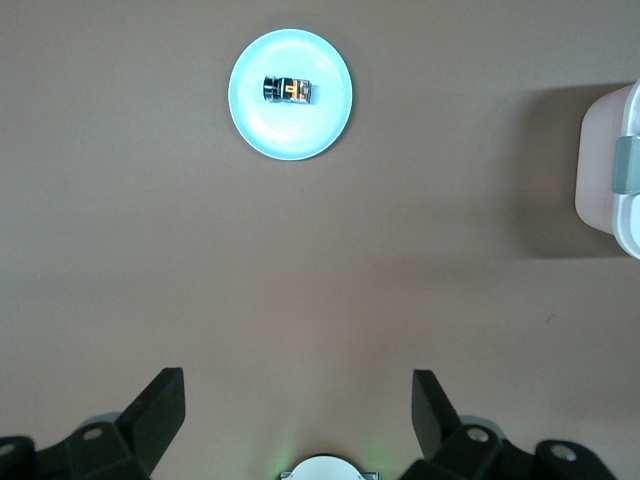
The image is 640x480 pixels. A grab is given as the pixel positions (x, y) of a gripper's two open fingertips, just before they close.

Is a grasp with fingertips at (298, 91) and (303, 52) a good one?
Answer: No

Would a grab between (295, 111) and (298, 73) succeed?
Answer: Yes

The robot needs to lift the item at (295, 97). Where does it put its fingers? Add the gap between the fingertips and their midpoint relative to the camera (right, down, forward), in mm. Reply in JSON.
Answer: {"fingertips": [[287, 110], [290, 73]], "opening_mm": 52, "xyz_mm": [-51, -228, 578]}

